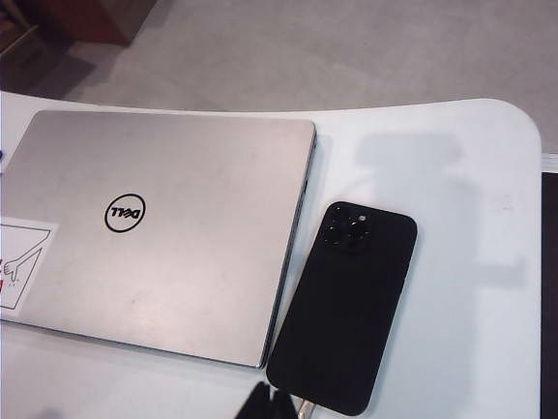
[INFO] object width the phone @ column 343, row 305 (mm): 80
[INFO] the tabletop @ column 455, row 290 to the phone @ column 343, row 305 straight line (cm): 9
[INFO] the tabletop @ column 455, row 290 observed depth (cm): 34
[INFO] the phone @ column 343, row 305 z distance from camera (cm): 34
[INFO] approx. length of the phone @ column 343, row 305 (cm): 16
